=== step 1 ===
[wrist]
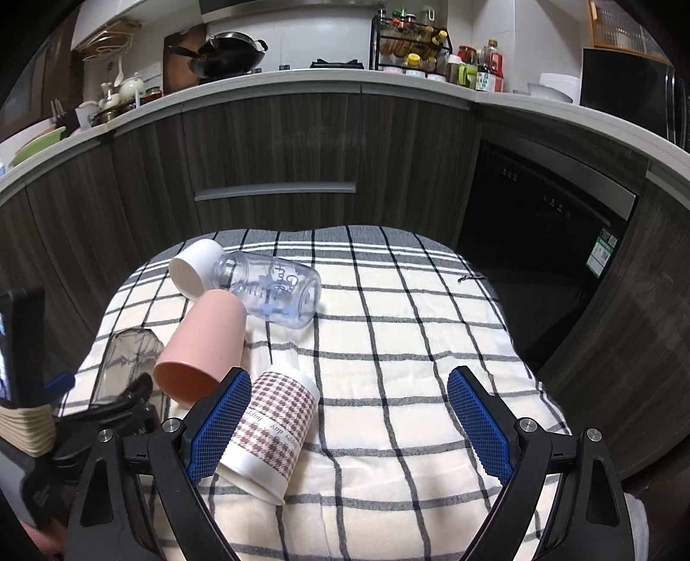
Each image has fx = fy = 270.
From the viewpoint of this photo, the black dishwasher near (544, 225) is 48 centimetres away.
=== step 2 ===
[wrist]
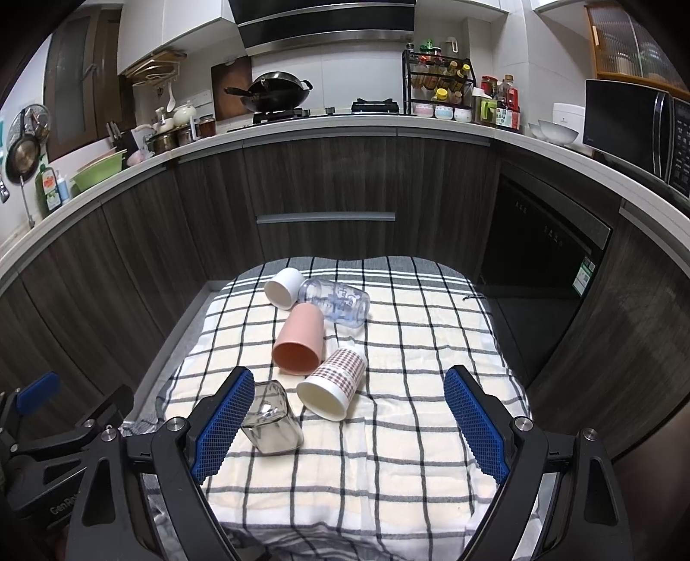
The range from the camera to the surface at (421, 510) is 23 centimetres.
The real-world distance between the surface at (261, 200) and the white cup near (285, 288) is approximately 72 centimetres.
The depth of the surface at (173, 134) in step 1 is 65 centimetres.
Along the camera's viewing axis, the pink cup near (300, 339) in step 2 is 37 centimetres out.
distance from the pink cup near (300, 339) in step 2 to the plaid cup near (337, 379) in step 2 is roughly 8 centimetres
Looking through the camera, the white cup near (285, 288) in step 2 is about 49 centimetres away.
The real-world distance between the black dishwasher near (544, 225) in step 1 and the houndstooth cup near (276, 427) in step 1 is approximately 65 centimetres.
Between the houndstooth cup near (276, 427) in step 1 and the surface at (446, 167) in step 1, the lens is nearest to the houndstooth cup near (276, 427) in step 1.
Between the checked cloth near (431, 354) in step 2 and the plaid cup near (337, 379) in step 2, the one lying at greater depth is the checked cloth.
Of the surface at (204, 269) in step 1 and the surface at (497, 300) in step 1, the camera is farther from the surface at (497, 300) in step 1.
